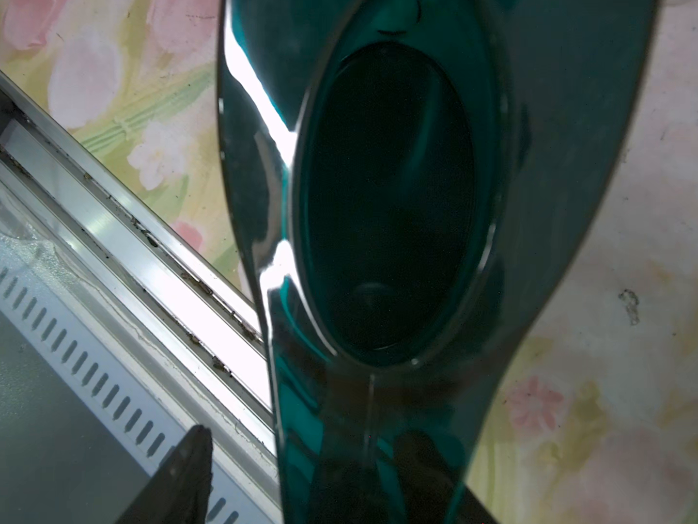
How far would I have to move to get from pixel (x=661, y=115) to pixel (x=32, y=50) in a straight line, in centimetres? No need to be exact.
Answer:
About 41 cm.
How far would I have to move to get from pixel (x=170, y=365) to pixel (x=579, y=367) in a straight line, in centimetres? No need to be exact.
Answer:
About 24 cm.
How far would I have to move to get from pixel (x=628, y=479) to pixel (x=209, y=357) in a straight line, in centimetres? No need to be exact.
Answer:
About 24 cm.
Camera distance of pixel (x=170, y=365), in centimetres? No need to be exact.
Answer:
About 21 cm.
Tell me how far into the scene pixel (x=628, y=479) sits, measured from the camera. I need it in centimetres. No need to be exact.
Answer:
About 20 cm.
